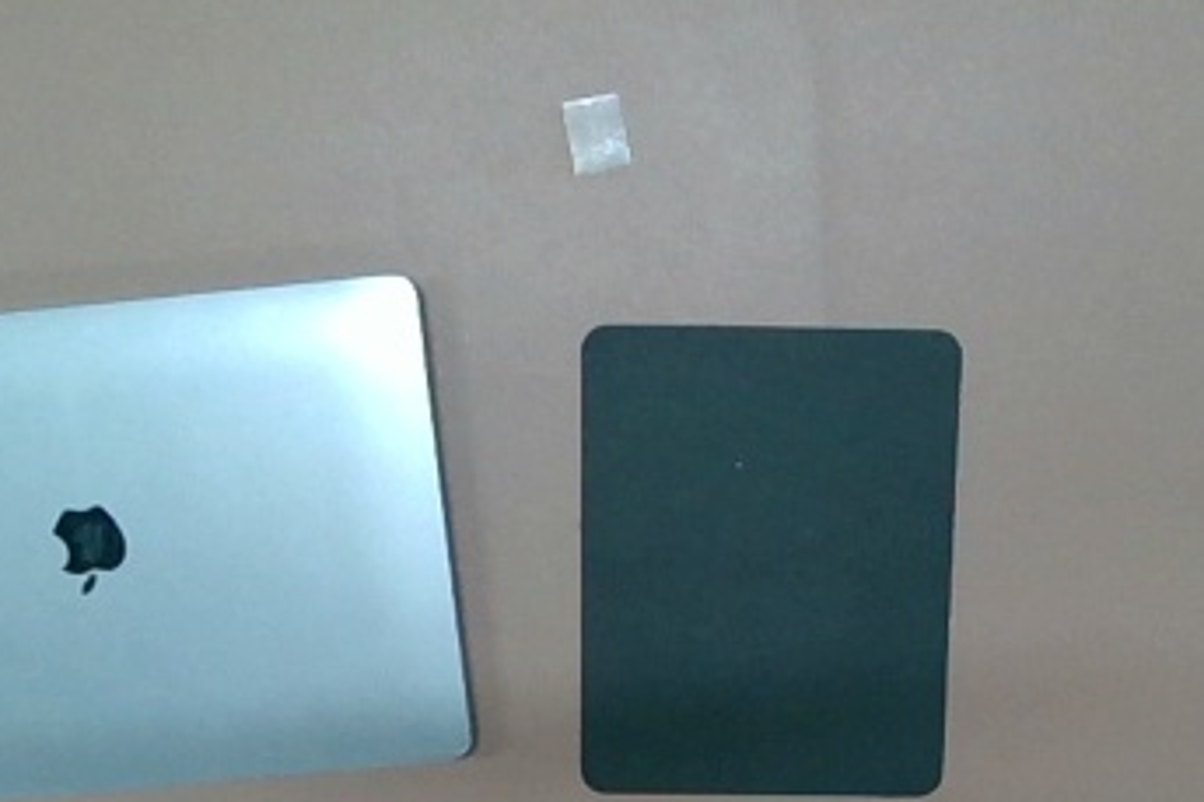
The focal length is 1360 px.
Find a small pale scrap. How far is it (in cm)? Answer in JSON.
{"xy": [593, 120], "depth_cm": 57.1}
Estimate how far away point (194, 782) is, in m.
0.608
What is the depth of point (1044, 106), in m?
0.571
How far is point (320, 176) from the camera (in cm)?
57.4
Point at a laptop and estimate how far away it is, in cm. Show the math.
Location: (82, 548)
Edges: (69, 306), (116, 787)
Size in pixels = √((116 - 69)² + (787 - 306)²) = 483 px
Physical size ≈ 21.2 cm
Depth = focal length × physical size / size in pixels = 1360 × 21.2 / 483 = 59.7 cm
